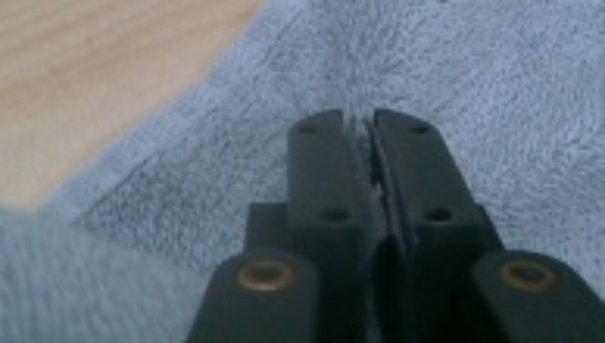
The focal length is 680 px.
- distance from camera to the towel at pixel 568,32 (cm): 11.9
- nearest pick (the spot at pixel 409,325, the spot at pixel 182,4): spot at pixel 409,325
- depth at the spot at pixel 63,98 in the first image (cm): 12.0
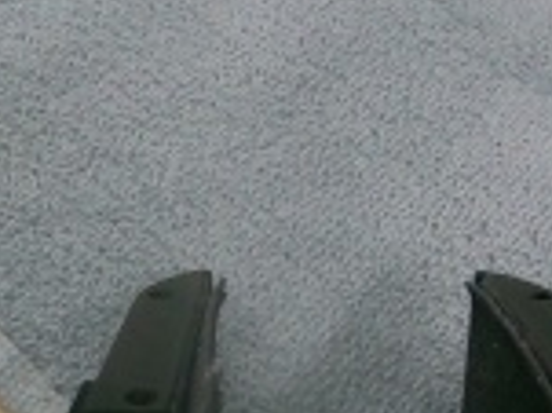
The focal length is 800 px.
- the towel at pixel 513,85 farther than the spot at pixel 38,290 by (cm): 5.7
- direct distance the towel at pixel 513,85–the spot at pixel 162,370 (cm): 10.9
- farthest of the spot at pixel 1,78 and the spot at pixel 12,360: spot at pixel 1,78
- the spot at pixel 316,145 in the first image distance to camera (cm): 9.2
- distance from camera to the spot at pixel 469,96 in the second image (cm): 15.4
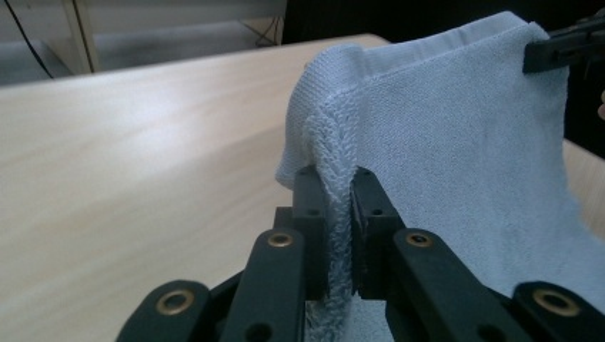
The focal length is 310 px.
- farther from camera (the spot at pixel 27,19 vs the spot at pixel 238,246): spot at pixel 27,19
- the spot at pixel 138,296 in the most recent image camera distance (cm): 18.8
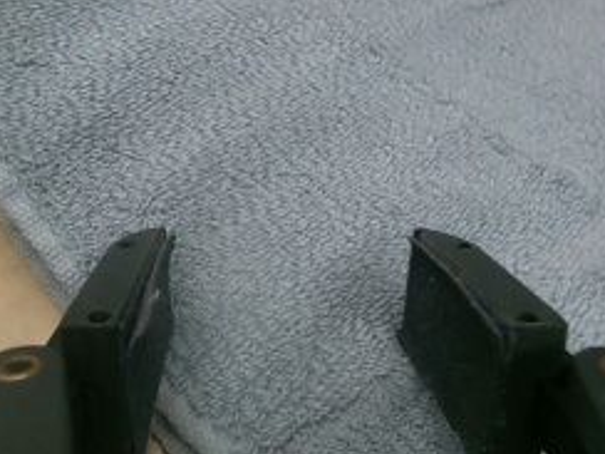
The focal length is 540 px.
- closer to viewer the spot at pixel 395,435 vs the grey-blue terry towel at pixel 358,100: spot at pixel 395,435
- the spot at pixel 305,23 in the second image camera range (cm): 15.7
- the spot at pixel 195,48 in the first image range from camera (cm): 12.6
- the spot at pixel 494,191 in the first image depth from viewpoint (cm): 10.1
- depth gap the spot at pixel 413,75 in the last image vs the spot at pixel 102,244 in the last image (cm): 7.1
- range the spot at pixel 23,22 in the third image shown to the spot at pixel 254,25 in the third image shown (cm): 133.3
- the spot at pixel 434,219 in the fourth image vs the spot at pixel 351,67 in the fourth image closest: spot at pixel 434,219 in the fourth image
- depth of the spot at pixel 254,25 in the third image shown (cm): 208.6
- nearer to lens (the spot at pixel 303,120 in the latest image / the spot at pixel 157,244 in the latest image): spot at pixel 157,244 in the latest image
